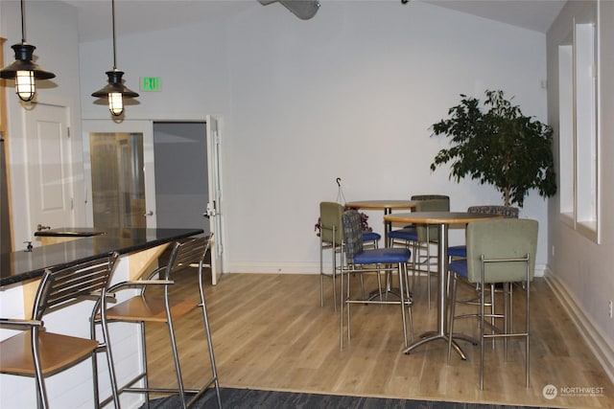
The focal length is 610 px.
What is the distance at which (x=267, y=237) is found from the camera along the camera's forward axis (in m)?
8.02

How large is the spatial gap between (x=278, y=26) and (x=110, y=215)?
10.5 feet

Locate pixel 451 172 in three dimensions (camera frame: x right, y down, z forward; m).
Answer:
(1.76, -0.39, 7.43)

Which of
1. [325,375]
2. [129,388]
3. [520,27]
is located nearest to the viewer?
[129,388]

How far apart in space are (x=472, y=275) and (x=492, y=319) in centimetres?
134

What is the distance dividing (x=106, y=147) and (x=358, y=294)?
3.67 m

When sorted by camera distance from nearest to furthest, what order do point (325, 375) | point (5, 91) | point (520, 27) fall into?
point (325, 375), point (5, 91), point (520, 27)

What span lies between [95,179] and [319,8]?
11.7ft

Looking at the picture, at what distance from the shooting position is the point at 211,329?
5309 mm

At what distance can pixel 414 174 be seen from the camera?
7.57m

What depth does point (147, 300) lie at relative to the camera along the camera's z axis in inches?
129

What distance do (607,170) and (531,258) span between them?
36.9 inches

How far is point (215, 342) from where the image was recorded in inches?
192

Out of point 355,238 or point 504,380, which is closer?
point 504,380

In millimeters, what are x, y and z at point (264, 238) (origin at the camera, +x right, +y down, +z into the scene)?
(-564, 443, 8023)

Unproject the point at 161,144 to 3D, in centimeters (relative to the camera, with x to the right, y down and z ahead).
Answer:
(-251, -104, 1048)

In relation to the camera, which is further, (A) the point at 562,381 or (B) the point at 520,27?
(B) the point at 520,27

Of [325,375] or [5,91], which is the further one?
[5,91]

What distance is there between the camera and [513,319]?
5.26 m

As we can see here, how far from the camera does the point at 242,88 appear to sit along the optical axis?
7.93 metres

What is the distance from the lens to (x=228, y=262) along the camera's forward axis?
809 centimetres

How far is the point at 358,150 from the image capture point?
7.72m

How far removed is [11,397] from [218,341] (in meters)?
2.41
